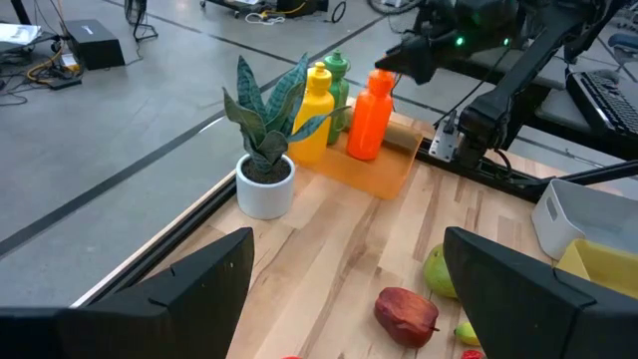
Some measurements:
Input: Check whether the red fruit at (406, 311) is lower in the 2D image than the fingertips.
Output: yes
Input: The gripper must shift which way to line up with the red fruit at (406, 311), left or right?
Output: right
